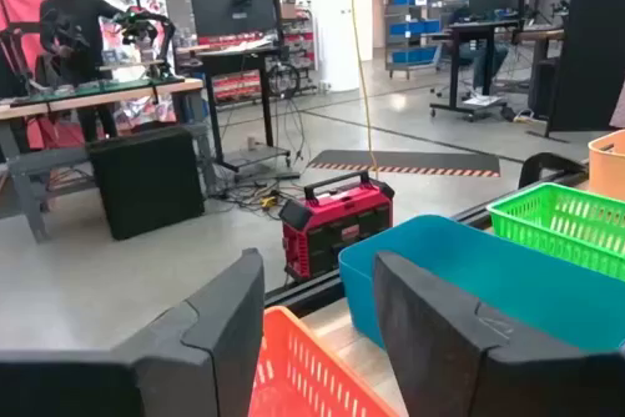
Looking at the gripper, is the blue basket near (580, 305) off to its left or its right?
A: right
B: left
A
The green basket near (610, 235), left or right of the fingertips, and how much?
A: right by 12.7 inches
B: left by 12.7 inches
A
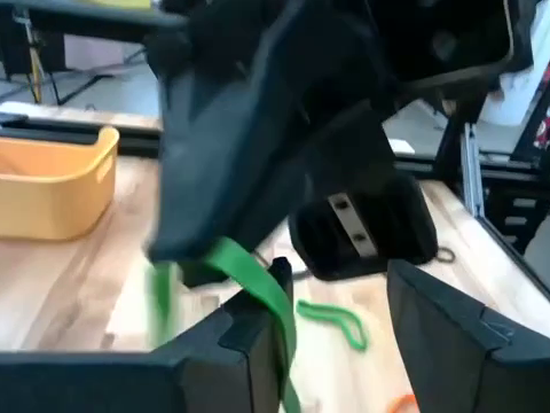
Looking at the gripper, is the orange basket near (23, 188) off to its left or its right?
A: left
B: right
A
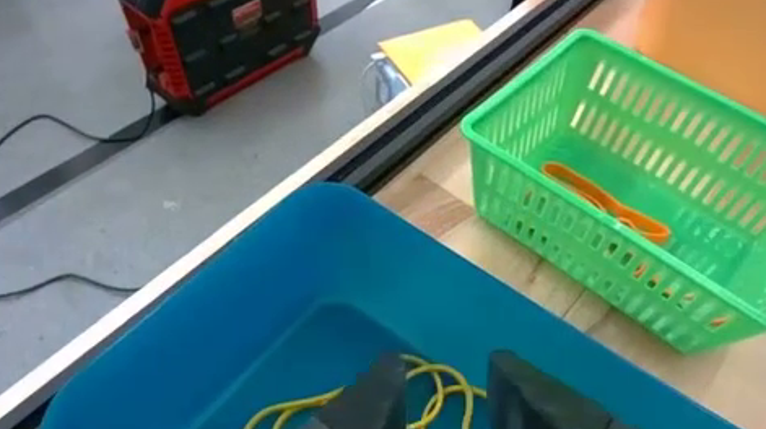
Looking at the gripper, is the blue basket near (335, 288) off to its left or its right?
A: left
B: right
A
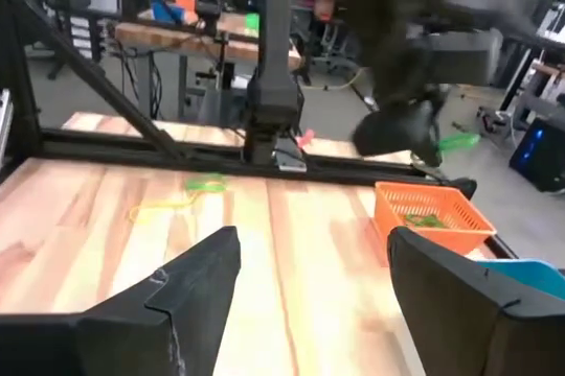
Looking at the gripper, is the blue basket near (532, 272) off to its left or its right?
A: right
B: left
A
